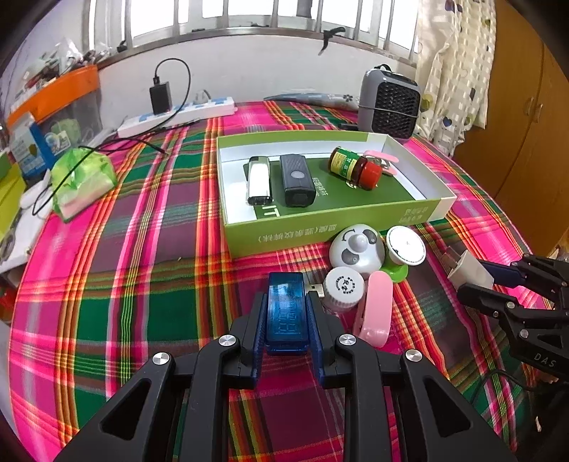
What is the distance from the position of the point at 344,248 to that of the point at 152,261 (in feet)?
0.482

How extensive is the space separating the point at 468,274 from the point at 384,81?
0.980ft

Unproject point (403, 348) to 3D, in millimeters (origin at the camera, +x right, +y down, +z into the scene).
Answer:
(80, 72, 119)

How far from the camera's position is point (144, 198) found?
0.660 feet

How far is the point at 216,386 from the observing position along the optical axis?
54 millimetres

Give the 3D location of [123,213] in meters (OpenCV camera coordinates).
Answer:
(-0.169, -0.030, 0.186)

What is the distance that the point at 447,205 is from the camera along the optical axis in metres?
0.188

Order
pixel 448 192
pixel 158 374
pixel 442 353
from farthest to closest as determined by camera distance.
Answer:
pixel 448 192 > pixel 442 353 > pixel 158 374

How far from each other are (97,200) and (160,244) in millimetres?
144

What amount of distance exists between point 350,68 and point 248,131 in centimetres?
54.0

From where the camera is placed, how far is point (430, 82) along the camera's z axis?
1.414 ft

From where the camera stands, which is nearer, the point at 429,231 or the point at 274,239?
the point at 274,239

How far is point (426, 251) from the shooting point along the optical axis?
0.176 m

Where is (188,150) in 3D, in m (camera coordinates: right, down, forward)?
(-0.133, -0.128, 0.267)

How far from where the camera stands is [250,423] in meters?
0.089

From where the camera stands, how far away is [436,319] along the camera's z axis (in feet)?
0.432

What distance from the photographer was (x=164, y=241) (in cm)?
16.5

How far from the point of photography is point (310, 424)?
0.293 feet

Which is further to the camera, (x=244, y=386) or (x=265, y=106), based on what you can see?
(x=265, y=106)

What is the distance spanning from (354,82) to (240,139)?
61.9 cm

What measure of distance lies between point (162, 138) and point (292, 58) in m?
0.465

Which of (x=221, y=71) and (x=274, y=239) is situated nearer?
(x=274, y=239)

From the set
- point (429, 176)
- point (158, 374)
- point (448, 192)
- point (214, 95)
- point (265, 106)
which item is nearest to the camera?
point (158, 374)
